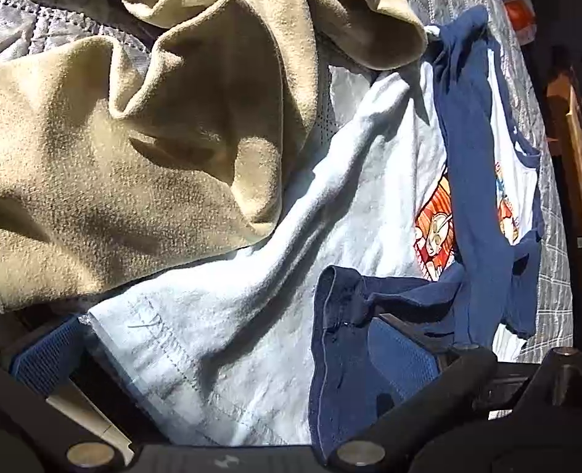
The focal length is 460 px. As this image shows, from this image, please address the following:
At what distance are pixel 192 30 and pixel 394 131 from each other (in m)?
0.177

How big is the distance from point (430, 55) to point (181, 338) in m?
0.282

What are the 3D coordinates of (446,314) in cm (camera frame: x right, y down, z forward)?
(11.4, 5.7, 31.9)

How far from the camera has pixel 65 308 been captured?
138mm

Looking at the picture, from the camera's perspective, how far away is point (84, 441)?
0.201 feet

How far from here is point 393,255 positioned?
264 millimetres

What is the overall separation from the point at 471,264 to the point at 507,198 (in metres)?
0.158

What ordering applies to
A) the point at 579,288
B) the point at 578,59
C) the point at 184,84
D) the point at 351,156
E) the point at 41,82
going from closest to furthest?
the point at 41,82, the point at 184,84, the point at 351,156, the point at 578,59, the point at 579,288

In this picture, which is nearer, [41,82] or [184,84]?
[41,82]

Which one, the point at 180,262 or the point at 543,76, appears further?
the point at 543,76

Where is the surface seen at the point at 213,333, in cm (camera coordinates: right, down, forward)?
(-2.8, 3.6, 16.5)

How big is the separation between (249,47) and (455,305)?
25.7 cm

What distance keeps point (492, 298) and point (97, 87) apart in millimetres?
356

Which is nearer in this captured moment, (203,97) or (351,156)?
(203,97)

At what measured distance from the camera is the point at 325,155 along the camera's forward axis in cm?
22.2

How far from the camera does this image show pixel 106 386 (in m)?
0.145

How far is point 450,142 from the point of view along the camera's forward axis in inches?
13.18

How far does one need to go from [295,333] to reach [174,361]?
6.9 centimetres

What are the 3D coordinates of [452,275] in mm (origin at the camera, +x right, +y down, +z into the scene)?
(115, 28, 311)

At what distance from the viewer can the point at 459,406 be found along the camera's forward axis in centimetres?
7.7

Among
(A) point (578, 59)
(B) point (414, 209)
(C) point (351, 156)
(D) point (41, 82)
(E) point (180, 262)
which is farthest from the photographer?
(A) point (578, 59)

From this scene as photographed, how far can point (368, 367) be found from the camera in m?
0.249

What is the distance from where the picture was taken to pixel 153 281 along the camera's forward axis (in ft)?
0.504
